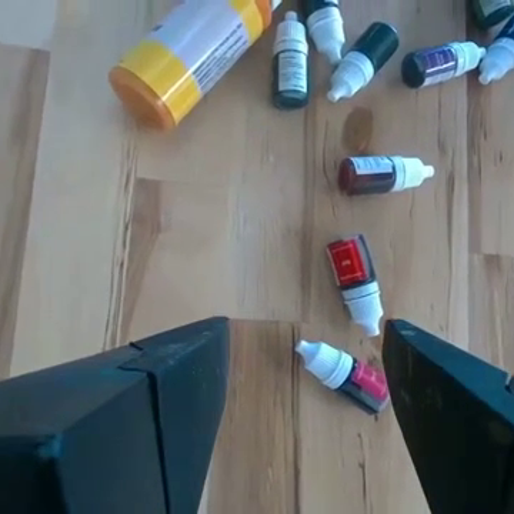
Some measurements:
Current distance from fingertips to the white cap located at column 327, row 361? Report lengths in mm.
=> about 108 mm
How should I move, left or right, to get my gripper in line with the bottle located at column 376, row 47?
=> right
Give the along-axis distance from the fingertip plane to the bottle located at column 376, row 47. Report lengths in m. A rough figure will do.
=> about 0.17 m
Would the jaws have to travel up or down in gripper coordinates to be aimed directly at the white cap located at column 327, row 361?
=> down
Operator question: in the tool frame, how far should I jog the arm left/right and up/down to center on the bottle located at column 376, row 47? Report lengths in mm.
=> right: 45 mm / up: 74 mm
